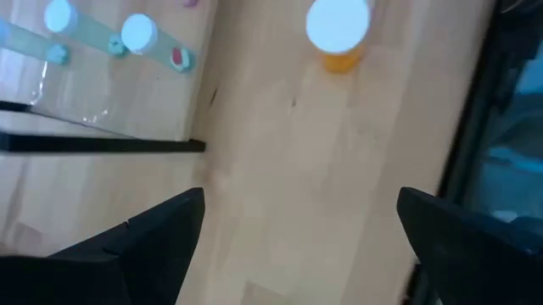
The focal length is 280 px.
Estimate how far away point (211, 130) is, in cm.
29.8
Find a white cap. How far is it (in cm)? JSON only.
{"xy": [338, 17], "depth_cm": 19.9}
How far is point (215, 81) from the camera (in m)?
0.298
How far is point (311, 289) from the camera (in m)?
0.268
